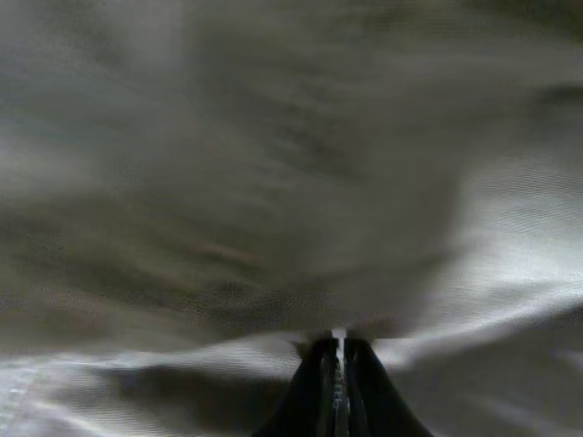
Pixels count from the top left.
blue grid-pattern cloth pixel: no blue grid-pattern cloth in this image
